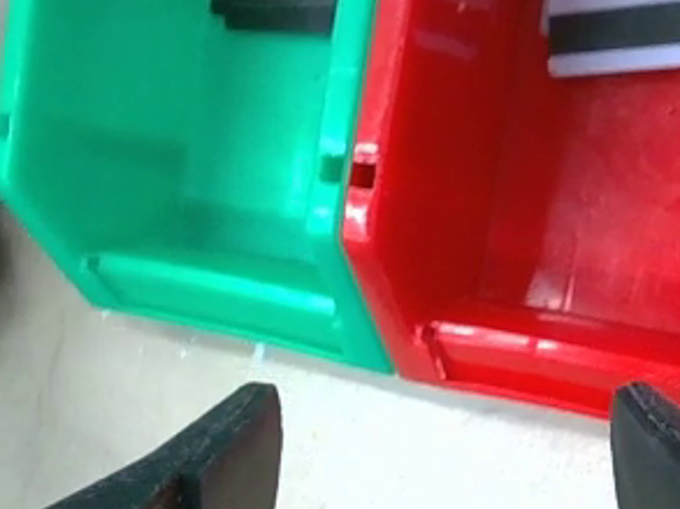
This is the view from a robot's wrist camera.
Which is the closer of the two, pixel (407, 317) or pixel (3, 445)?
pixel (407, 317)
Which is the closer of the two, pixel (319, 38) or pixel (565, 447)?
pixel (565, 447)
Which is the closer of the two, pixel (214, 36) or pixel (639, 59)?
pixel (639, 59)
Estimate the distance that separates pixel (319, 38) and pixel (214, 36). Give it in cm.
4
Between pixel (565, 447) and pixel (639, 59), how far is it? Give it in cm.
12
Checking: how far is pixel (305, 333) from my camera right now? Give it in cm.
28
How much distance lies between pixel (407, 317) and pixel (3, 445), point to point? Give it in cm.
23
